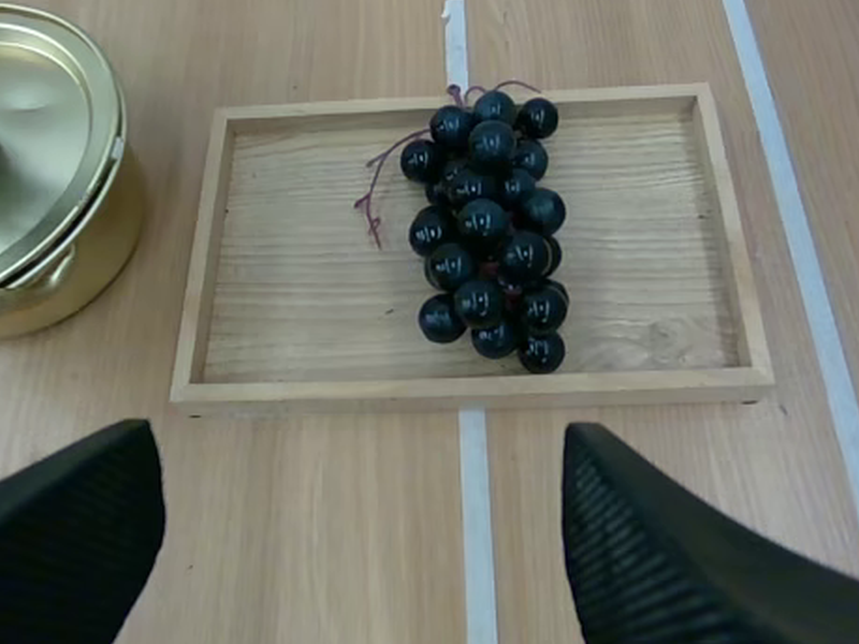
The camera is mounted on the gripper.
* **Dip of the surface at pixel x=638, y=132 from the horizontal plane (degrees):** 1
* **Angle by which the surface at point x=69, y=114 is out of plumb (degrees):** 85
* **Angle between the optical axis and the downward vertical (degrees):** 21
